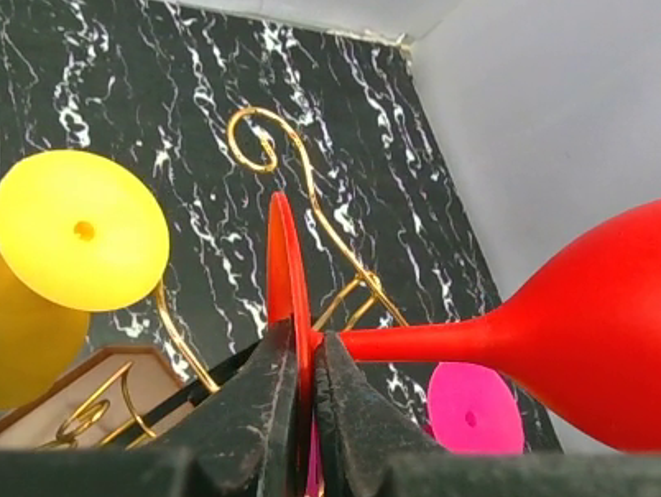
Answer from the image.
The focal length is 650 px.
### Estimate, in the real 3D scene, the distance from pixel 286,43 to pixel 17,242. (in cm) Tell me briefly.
Between pixel 286,43 and pixel 17,242, the distance is 65.8 cm.

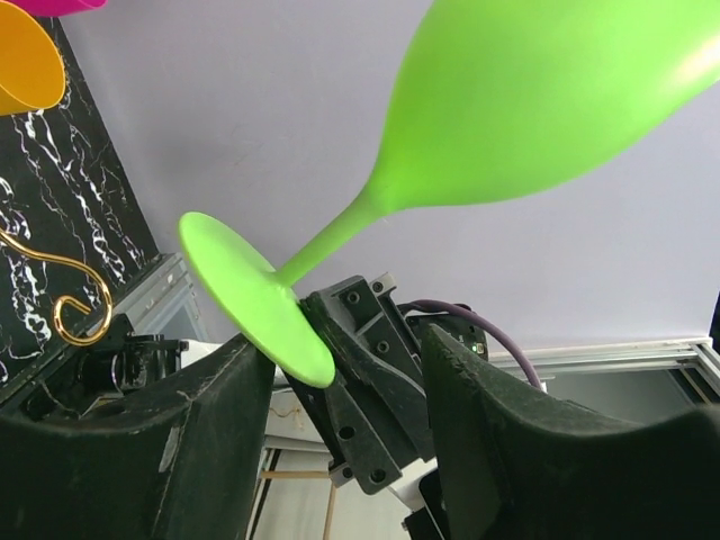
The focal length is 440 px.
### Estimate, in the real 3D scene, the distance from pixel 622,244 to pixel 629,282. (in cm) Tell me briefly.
Between pixel 622,244 and pixel 629,282, the distance is 7.8 cm.

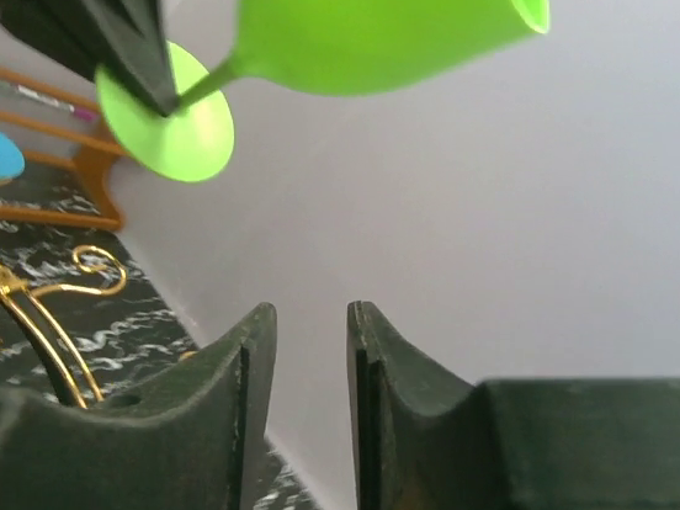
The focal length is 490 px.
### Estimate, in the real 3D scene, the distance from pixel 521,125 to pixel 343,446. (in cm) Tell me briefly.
Between pixel 521,125 and pixel 343,446, the distance is 56.2 cm.

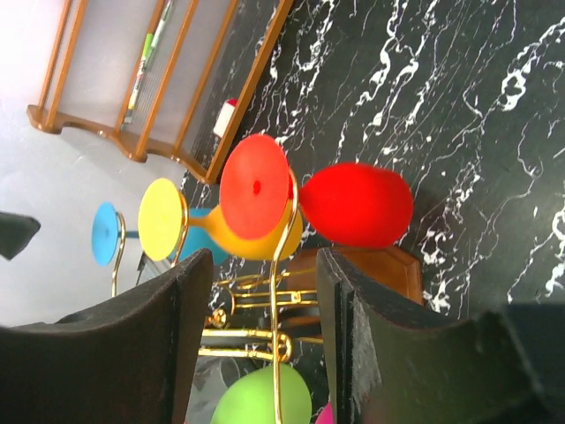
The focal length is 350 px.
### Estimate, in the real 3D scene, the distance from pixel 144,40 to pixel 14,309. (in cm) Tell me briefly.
Between pixel 144,40 and pixel 14,309, the distance is 64.4 cm.

